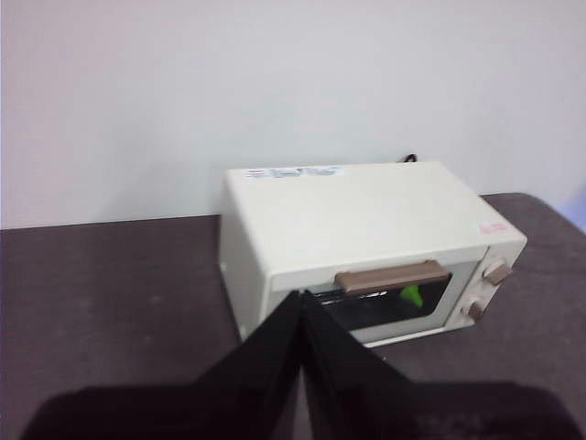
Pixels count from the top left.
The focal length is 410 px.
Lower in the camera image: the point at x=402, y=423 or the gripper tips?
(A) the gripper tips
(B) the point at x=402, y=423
B
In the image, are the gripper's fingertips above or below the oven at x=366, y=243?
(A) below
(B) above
A
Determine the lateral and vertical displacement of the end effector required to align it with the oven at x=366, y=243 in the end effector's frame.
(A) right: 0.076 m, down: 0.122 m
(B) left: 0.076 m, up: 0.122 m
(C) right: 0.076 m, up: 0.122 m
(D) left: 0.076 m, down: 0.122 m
A
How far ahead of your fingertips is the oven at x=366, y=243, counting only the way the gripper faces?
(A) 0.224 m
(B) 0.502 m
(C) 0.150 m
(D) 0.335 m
D
